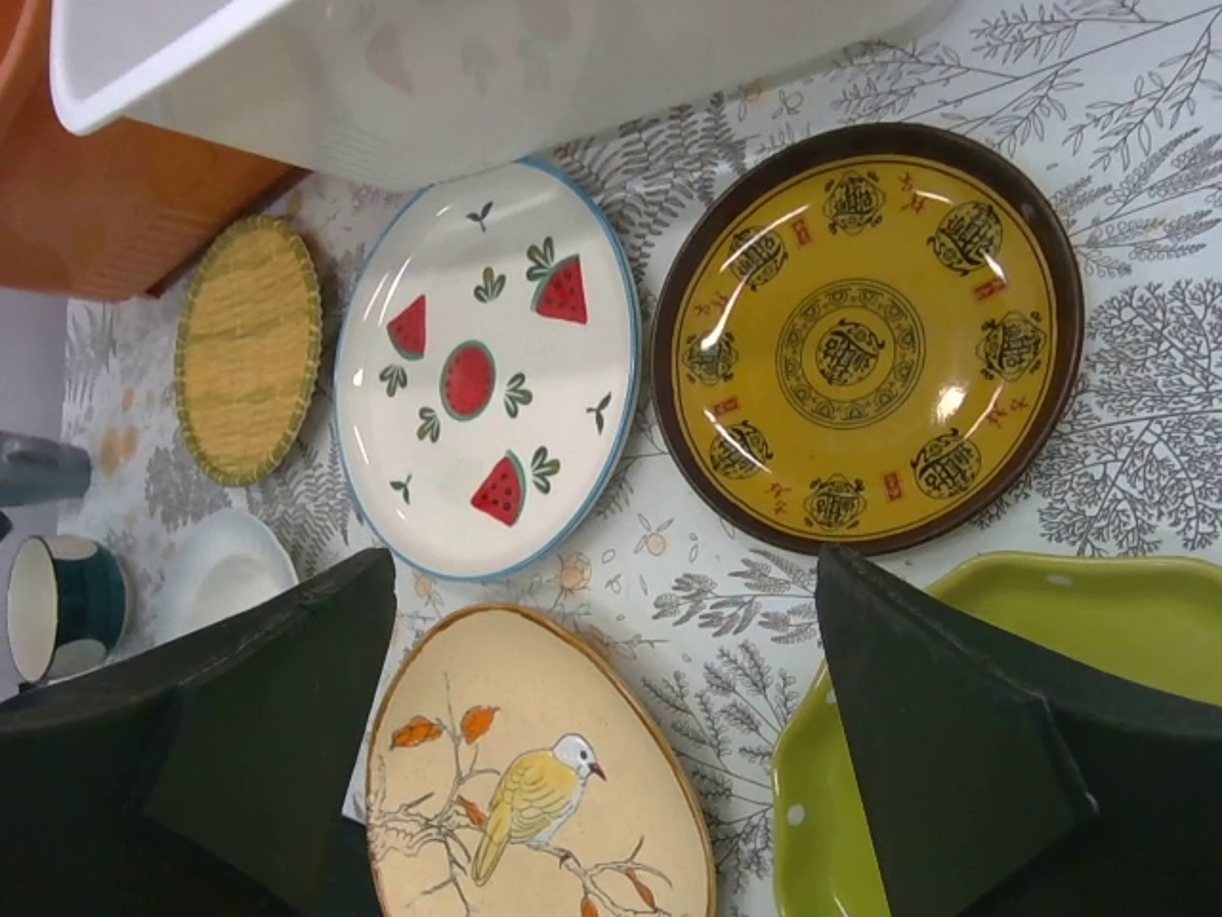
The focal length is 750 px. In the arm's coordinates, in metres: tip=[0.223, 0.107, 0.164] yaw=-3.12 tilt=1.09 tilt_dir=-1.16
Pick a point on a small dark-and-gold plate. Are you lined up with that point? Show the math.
Small dark-and-gold plate: at (867, 333)
Spot straight below the gripper: (853, 551)
Gap right in the picture ≈ 0.008 m
Gap up in the picture ≈ 0.078 m
Picture right, in the arm's axes = (cos(yaw), sin(yaw)) = (cos(-3.12), sin(-3.12)) = (-1.000, -0.022)
Picture up, in the arm's axes = (-sin(yaw), cos(yaw)) = (0.022, -1.000)
Move = gap right · picture right + gap up · picture up = 0.008 · (-1.000, -0.022) + 0.078 · (0.022, -1.000) = (-0.006, -0.078) m
New position = tip + move = (0.223, 0.107) + (-0.006, -0.078) = (0.217, 0.029) m
Distance to move = √((-0.006)² + (-0.078)²) = 0.078 m
Lined up (within 0.02 m)? 0.078 ≥ 0.02, so no
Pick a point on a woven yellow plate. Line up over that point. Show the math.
Woven yellow plate: at (252, 319)
Spot straight below the gripper: (853, 551)
Gap right in the picture ≈ -0.401 m
Gap up in the picture ≈ 0.150 m
Picture right, in the arm's axes = (cos(yaw), sin(yaw)) = (cos(-3.12), sin(-3.12)) = (-1.000, -0.022)
Picture up, in the arm's axes = (-sin(yaw), cos(yaw)) = (0.022, -1.000)
Move = gap right · picture right + gap up · picture up = -0.401 · (-1.000, -0.022) + 0.150 · (0.022, -1.000) = (0.404, -0.141) m
New position = tip + move = (0.223, 0.107) + (0.404, -0.141) = (0.627, -0.034) m
Distance to move = √(0.404² + (-0.141)²) = 0.428 m
Lined up already (within 0.02 m)? 0.428 ≥ 0.02, so no
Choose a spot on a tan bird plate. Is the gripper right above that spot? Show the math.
Tan bird plate: at (527, 791)
Spot straight below the gripper: (853, 551)
Gap right in the picture ≈ -0.150 m
Gap up in the picture ≈ -0.112 m
Picture right, in the arm's axes = (cos(yaw), sin(yaw)) = (cos(-3.12), sin(-3.12)) = (-1.000, -0.022)
Picture up, in the arm's axes = (-sin(yaw), cos(yaw)) = (0.022, -1.000)
Move = gap right · picture right + gap up · picture up = -0.150 · (-1.000, -0.022) + (-0.112) · (0.022, -1.000) = (0.148, 0.115) m
New position = tip + move = (0.223, 0.107) + (0.148, 0.115) = (0.371, 0.222) m
Distance to move = √(0.148² + 0.115²) = 0.187 m
Lined up (within 0.02 m)? 0.187 ≥ 0.02, so no
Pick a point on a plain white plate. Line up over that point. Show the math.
Plain white plate: at (231, 564)
Spot straight below the gripper: (853, 551)
Gap right in the picture ≈ -0.389 m
Gap up in the picture ≈ -0.015 m
Picture right, in the arm's axes = (cos(yaw), sin(yaw)) = (cos(-3.12), sin(-3.12)) = (-1.000, -0.022)
Picture up, in the arm's axes = (-sin(yaw), cos(yaw)) = (0.022, -1.000)
Move = gap right · picture right + gap up · picture up = -0.389 · (-1.000, -0.022) + (-0.015) · (0.022, -1.000) = (0.389, 0.024) m
New position = tip + move = (0.223, 0.107) + (0.389, 0.024) = (0.612, 0.131) m
Distance to move = √(0.389² + 0.024²) = 0.390 m
Lined up already (within 0.02 m)? 0.390 ≥ 0.02, so no
